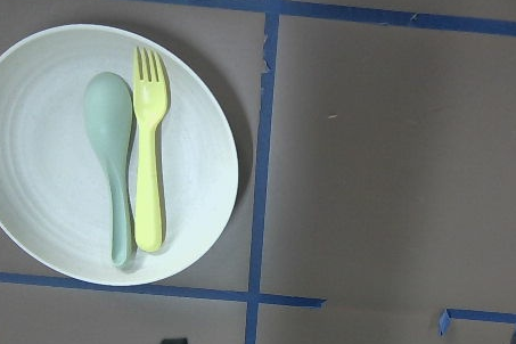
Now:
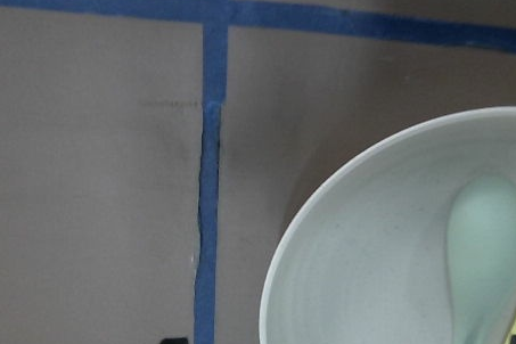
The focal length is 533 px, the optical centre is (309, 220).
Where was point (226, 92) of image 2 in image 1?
out of view
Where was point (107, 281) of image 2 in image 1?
out of view
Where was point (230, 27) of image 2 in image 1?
out of view
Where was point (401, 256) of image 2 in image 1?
[70, 127]
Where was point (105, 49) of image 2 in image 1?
out of view
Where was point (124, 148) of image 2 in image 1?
out of view
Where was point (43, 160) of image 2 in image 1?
out of view
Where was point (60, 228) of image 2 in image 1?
out of view
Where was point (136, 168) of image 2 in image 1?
out of view
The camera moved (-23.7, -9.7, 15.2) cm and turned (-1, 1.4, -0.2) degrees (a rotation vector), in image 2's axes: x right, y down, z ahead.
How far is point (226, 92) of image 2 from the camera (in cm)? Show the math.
Match in image 1: out of view, so can't triangulate
Estimated depth: about 22.2 cm
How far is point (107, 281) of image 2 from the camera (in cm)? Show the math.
Match in image 1: out of view, so can't triangulate
Estimated depth: about 25.3 cm
